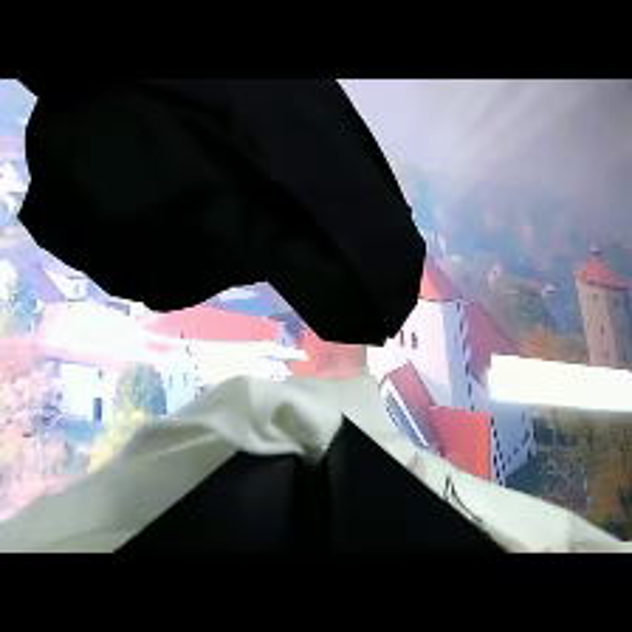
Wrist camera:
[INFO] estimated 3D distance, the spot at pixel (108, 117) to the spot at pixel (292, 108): 135 mm
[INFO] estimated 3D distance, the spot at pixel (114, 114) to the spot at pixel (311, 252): 172 mm
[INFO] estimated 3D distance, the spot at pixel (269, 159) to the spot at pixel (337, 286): 113 mm
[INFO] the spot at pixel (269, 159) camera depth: 479 mm
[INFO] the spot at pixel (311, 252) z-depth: 507 mm
